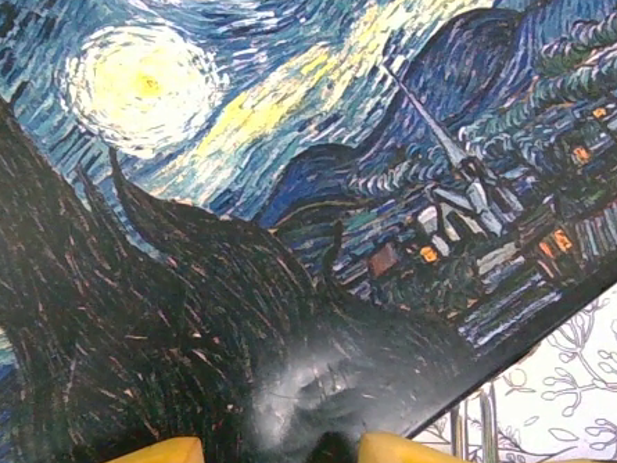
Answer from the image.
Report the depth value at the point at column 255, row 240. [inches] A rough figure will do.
About 4 in.
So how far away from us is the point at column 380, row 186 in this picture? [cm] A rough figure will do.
About 12 cm.
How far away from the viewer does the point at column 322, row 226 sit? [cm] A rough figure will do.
About 12 cm.
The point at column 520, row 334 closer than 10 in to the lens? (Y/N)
Y.
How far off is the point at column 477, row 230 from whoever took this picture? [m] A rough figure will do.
About 0.12 m.
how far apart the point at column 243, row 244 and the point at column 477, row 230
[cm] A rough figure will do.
About 5 cm.
